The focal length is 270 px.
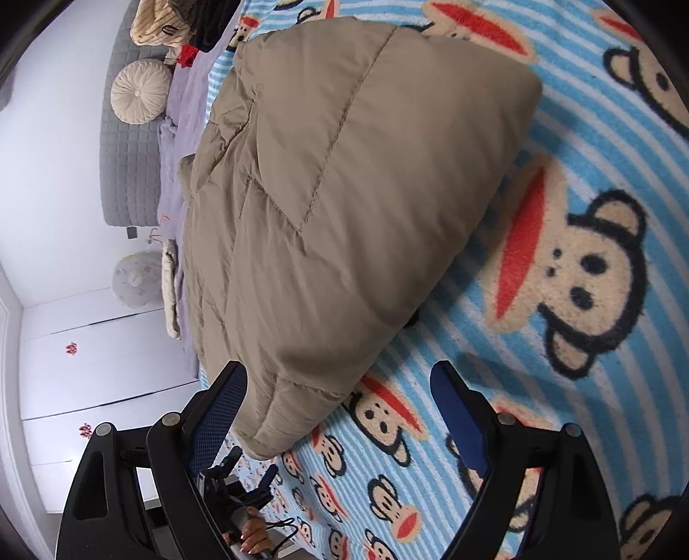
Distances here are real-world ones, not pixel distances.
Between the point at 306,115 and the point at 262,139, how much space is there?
34 millimetres

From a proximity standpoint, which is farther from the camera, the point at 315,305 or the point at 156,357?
the point at 156,357

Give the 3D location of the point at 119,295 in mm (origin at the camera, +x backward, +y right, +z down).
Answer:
(-1612, -1765, 18)

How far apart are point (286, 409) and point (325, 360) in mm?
73

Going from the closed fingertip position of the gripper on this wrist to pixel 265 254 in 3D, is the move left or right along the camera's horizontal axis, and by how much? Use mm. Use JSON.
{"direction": "left", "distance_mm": 33}

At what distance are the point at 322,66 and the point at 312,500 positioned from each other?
0.479 m

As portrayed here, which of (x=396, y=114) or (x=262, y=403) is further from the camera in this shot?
(x=262, y=403)

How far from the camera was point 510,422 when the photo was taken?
0.210 ft

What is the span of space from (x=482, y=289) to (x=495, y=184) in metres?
0.053

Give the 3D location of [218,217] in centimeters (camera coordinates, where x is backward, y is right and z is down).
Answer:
(-14.7, -7.4, -4.7)

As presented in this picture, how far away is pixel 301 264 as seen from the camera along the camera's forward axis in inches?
3.85

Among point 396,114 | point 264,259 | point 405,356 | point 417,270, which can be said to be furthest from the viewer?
point 405,356

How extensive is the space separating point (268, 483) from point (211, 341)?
313 mm

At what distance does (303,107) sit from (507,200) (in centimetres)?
8.9

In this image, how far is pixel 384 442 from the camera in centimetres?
18.0

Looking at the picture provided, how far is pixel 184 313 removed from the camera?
873mm

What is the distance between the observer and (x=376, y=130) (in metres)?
0.067

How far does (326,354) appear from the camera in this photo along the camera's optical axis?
11.3 centimetres

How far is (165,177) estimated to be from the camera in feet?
3.435

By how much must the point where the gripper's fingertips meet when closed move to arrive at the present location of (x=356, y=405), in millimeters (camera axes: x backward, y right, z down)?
(-68, 14, 52)

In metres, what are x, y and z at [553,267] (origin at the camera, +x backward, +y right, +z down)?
(-0.078, 0.084, -0.010)

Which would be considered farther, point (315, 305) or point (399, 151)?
point (315, 305)

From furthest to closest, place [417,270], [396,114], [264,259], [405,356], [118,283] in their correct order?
[118,283] > [405,356] > [264,259] > [417,270] > [396,114]

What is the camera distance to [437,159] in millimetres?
61

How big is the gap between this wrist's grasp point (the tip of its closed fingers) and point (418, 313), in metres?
0.050

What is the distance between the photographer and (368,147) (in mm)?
70

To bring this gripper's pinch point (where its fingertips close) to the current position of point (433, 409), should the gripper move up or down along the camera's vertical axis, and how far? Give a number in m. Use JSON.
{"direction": "down", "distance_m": 0.031}
